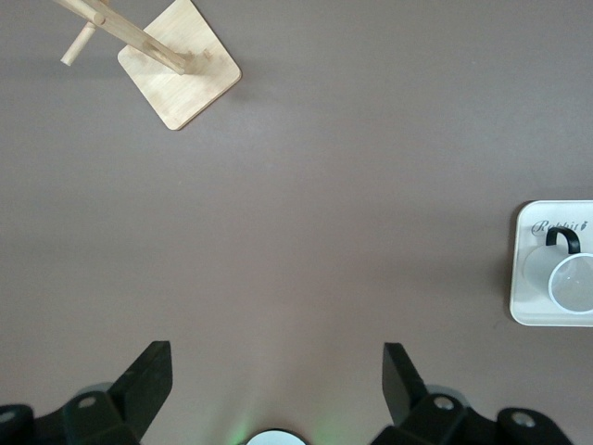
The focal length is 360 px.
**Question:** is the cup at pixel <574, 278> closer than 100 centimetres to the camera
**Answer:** Yes.

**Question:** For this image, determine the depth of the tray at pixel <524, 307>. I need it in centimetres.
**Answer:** 62.5

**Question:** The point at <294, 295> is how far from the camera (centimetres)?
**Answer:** 66.9

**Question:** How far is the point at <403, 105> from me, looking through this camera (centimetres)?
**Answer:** 59.5

